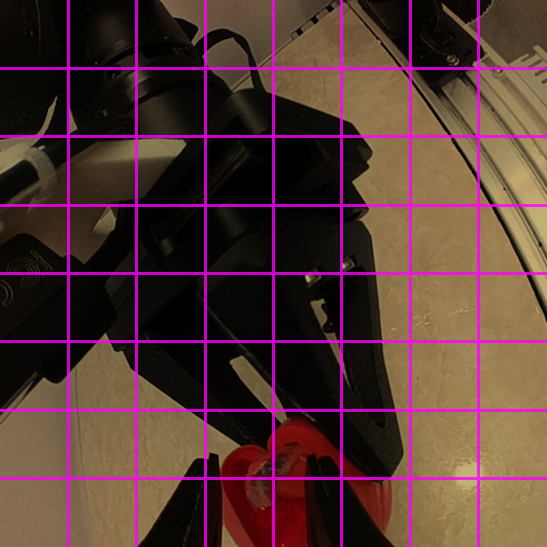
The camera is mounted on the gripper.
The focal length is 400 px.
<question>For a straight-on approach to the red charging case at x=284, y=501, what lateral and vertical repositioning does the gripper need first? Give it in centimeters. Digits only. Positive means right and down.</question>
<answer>[+0.6, +1.3]</answer>
